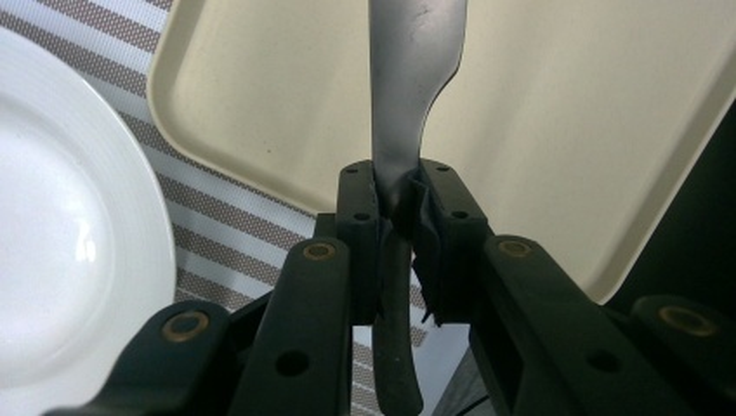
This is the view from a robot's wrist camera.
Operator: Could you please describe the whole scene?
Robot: A dark gripper is holding a metal knife between its jaws. Behind it is a cream tray with rounded corners, and part of a shiny white plate is visible on the left. Striped grey-brown and white fabric or matting lies underneath.
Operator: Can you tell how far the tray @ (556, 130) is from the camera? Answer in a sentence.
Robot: From where the picture was taken, the tray @ (556, 130) is about 20.2 cm away.
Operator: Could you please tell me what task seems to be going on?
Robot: Moving a knife with the gripper
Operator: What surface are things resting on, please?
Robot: A striped cloth or mat
